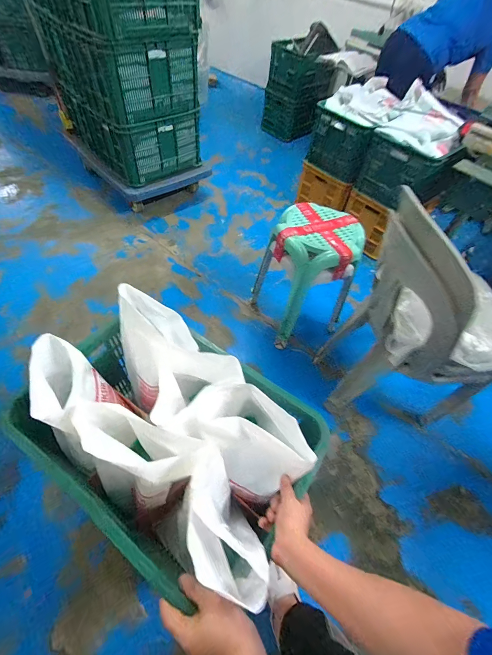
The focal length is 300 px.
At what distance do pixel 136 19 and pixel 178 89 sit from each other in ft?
1.075

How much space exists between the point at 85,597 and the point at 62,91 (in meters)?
2.484

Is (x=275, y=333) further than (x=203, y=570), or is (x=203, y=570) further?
(x=275, y=333)

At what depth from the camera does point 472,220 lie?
1.998 metres

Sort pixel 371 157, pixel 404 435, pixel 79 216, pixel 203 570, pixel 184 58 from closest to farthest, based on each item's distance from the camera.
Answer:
pixel 203 570 < pixel 404 435 < pixel 184 58 < pixel 371 157 < pixel 79 216

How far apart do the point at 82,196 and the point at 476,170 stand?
2.406 metres

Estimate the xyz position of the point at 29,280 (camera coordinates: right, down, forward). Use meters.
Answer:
(-1.103, -0.241, 1.508)

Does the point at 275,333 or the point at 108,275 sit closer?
the point at 275,333

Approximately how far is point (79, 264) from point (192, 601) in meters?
1.617

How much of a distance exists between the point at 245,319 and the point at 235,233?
84.2cm

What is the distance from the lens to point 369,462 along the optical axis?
1151 mm

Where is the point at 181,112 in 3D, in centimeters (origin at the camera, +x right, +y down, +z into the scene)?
(-35.8, -118.6, 163.7)

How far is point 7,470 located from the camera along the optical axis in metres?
1.026

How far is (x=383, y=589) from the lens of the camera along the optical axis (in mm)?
355

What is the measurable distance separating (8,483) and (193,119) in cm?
193.3

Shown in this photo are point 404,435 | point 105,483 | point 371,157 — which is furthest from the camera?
point 371,157

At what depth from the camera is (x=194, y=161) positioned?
188.2 centimetres

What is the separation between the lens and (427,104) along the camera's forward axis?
5.531 ft

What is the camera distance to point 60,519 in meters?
0.996

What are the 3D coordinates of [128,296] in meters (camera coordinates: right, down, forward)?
(-0.248, -0.066, 0.626)

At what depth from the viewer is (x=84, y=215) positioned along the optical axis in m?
1.899

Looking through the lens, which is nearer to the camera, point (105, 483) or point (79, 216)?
point (105, 483)

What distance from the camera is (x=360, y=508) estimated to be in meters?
1.047
